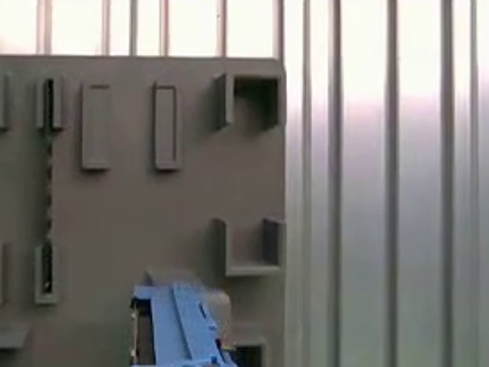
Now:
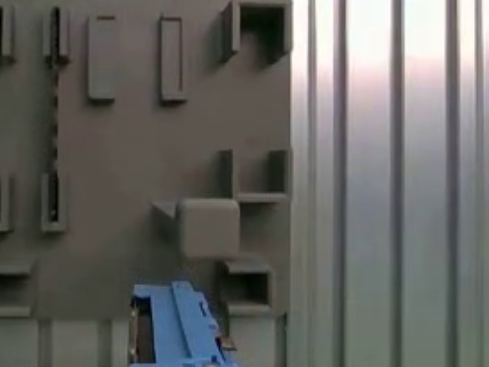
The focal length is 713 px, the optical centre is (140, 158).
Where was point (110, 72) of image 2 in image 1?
[103, 141]
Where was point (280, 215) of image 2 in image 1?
[273, 287]
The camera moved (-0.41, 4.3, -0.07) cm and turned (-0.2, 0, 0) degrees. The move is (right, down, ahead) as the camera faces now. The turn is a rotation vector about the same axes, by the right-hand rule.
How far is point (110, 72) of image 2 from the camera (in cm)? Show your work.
Same point in image 1: (103, 141)
Lens distortion: small
Corrected for the turn = (103, 141) rotated by (0.2, 0, 0) degrees = (103, 139)
Parallax in y = 139 - 72 = 67 px
Pixels from centre = 139 - 158 = -19 px
Depth = (focal length × move down - pixels from centre × move ahead) / parallax = (713 × 4.3 - (-19) × (-0.07)) / 67 = (3065.9 - 1.33) / 67 = 3064.57 / 67 = 45.7 cm
